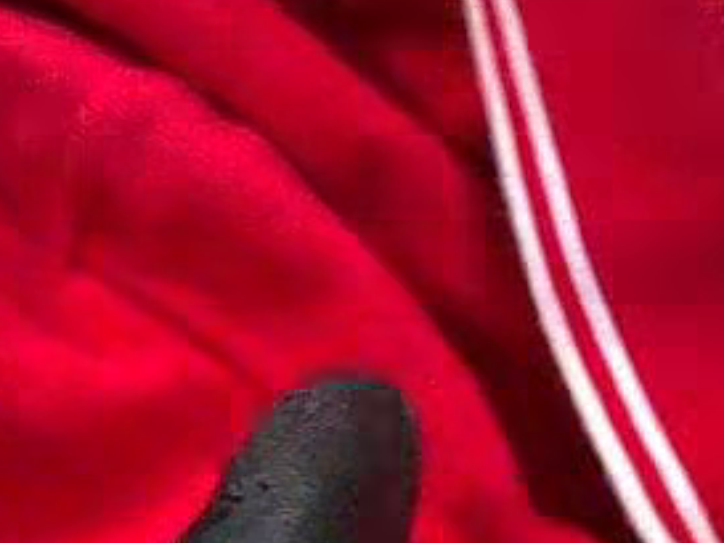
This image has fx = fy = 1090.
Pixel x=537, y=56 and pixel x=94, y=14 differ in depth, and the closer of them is pixel x=537, y=56.
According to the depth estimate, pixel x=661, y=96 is 4.9 inches from the camera.
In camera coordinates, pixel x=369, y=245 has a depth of 5.8 inches.
